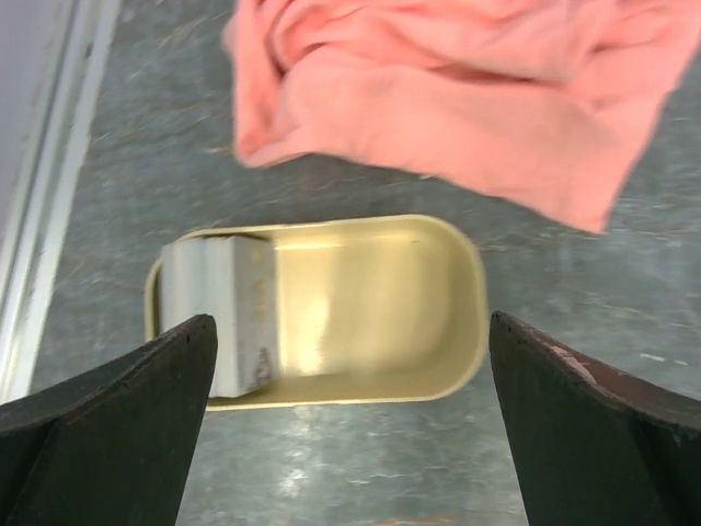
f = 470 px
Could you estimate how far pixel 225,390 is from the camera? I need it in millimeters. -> 250
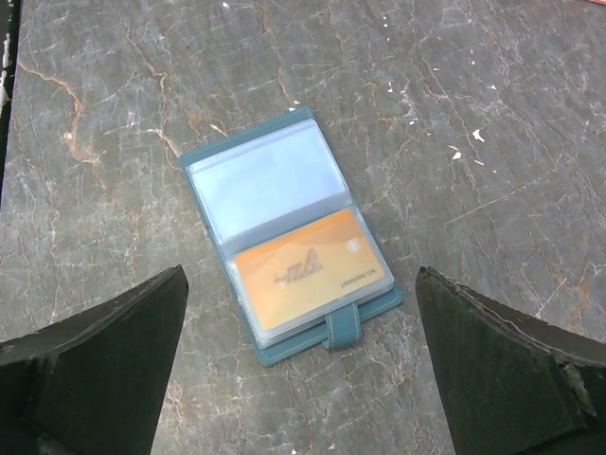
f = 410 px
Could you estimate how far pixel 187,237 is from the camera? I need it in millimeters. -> 283
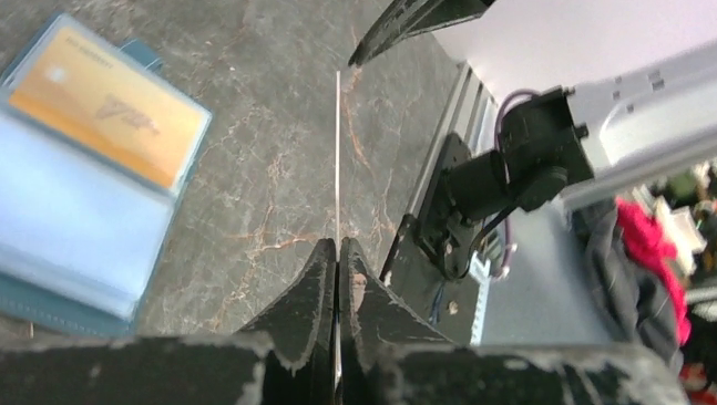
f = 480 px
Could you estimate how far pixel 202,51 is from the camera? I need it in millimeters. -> 332
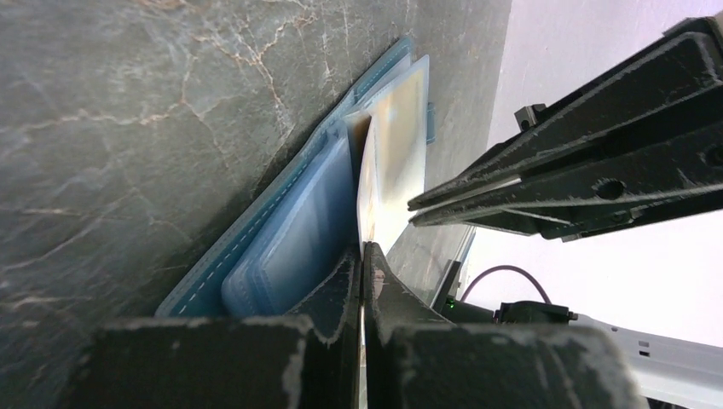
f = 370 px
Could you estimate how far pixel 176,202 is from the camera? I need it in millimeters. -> 79
